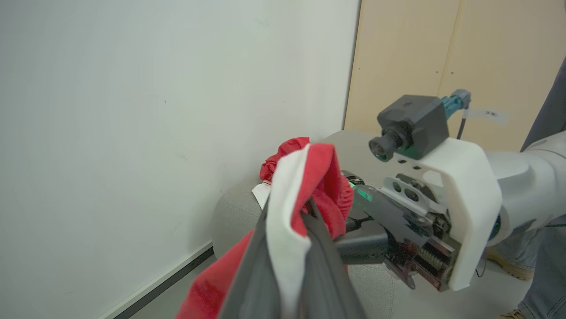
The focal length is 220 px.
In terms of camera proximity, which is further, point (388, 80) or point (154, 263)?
point (388, 80)

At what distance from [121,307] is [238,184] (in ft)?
1.713

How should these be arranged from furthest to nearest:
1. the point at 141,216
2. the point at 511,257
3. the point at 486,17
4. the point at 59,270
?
1. the point at 486,17
2. the point at 511,257
3. the point at 141,216
4. the point at 59,270

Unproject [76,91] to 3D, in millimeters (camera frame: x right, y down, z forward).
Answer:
(-419, -158, 418)

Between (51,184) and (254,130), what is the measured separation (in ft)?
2.031

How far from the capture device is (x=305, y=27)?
3.335ft

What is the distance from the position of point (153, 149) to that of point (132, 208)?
16.7 centimetres

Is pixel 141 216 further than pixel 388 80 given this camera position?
No

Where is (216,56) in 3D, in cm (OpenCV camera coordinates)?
(-20.9, -35.1, 66.6)

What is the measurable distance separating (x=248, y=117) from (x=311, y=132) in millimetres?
566

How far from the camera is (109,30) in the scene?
1.436ft

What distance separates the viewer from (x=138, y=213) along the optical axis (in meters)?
0.575

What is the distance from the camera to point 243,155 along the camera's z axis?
2.843 ft

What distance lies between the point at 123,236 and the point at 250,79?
64.4 centimetres

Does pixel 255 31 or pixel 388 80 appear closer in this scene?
pixel 255 31

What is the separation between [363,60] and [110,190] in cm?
148.6

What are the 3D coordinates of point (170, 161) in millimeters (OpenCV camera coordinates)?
(-326, -22, 622)

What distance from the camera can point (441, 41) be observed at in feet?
3.733

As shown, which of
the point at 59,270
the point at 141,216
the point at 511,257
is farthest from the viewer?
the point at 511,257

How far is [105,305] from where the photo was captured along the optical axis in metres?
0.548

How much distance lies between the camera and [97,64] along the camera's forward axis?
43.5cm

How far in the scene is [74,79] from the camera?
1.345 ft

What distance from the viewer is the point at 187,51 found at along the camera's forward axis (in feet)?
1.931
